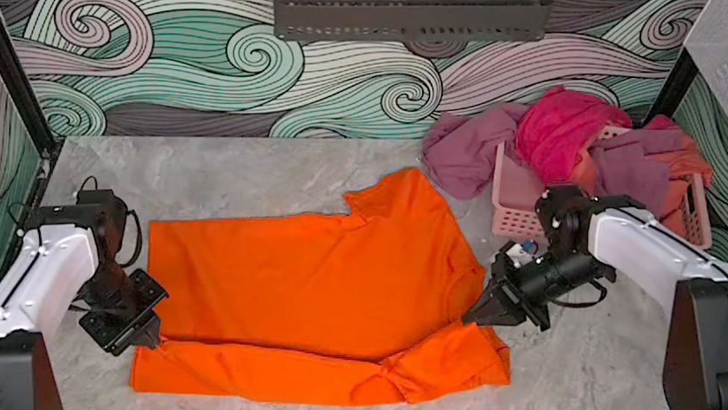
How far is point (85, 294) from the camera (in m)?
0.722
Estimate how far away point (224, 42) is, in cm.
111.3
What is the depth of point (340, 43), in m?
1.118
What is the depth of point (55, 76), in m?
1.163
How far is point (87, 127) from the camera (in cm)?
125.3
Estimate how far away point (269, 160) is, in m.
1.211
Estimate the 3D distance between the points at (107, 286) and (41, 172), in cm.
62.1
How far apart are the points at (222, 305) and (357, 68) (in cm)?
48.5
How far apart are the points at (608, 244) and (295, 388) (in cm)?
44.6
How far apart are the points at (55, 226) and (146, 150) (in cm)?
61.4
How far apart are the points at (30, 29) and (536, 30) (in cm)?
83.1
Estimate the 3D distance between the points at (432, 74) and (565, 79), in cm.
24.4
